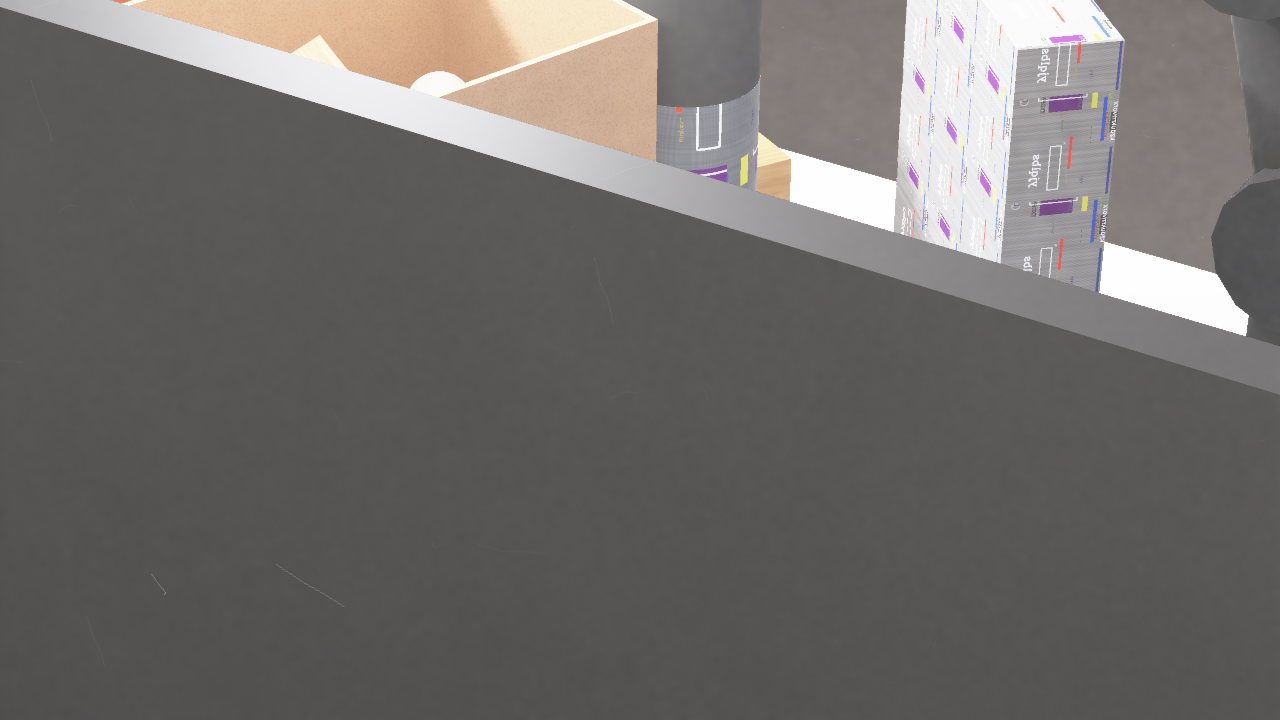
Q1. Next, the distance between point <780, 14> and point <1191, 69>. Report lengths in meters. Format: JSON
A1. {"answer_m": 0.57}

Q2. Next, the distance between point <272, 94> and point <368, 53>. Report lengths in meters. Format: JSON
A2. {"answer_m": 1.03}

Q3. Next, the distance between point <659, 81> and point <472, 6>. Report lengths in meters. Format: JSON
A3. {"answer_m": 0.15}

